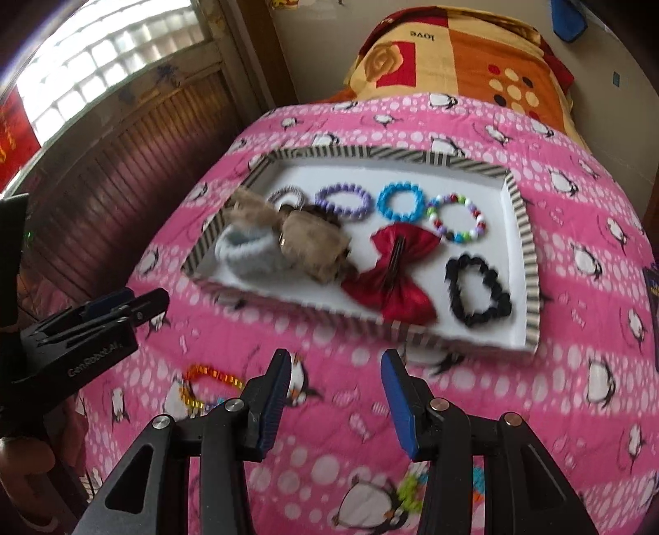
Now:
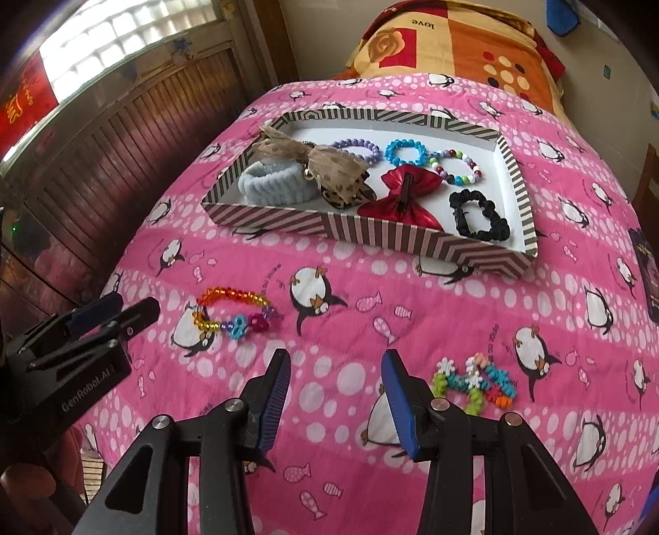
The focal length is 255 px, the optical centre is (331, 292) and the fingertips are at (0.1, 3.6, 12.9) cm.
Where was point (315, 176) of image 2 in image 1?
[290, 253]
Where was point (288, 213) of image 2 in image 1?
[262, 297]
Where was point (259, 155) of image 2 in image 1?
[233, 219]
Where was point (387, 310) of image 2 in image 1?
[364, 406]
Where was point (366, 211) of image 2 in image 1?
[350, 287]
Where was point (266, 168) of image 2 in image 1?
[243, 234]
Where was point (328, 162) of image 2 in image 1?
[304, 238]
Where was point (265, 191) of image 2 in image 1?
[240, 264]
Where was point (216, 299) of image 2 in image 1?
[200, 376]
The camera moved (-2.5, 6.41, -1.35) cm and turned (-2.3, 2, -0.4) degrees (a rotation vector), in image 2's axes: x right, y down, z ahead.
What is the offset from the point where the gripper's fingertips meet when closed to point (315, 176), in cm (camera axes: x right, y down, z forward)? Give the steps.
Same point in image 1: (290, 253)
Lens distortion: too large to triangulate
Estimated depth ≈ 20.8 cm
Right of the camera ≈ -1.4 cm
Down from the camera ≈ -10.2 cm
Offset = (right, down, depth) - fingertips = (-1.4, -10.2, 20.8) - (0.1, 3.6, 12.9) = (-1.5, -13.8, 7.9) cm
Is that point where the fingertips would close? no
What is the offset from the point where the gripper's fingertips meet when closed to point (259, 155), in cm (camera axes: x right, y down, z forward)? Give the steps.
Same point in image 1: (233, 219)
Lens distortion: too large to triangulate
Estimated depth ≈ 22.4 cm
Right of the camera ≈ -7.3 cm
Down from the camera ≈ -13.9 cm
Offset = (right, down, depth) - fingertips = (-7.3, -13.9, 22.4) - (0.1, 3.6, 12.9) = (-7.4, -17.5, 9.5) cm
Is that point where the fingertips would close? no
